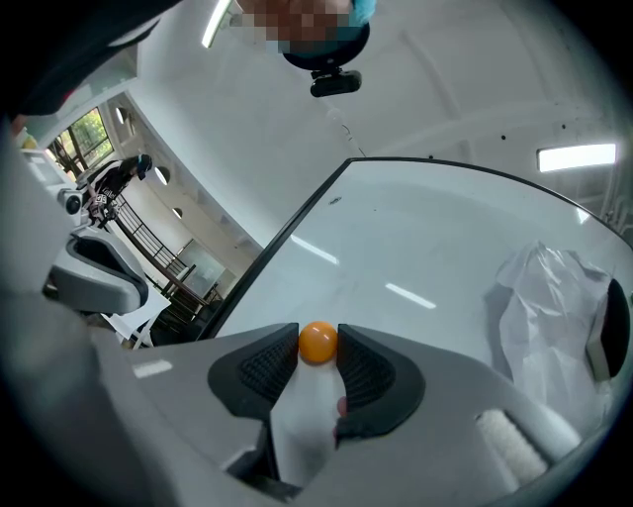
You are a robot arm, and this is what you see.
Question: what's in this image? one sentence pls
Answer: A fisheye view from a gripper holding a small round item between its two black jaws, over a glossy white table with a crumpled plastic bag on it, in a bright indoor room.

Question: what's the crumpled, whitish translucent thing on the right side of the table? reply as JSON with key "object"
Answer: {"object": "plastic bag"}

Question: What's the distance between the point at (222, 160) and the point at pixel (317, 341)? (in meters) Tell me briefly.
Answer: Just about 3.24 m.

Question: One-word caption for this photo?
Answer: Gripper

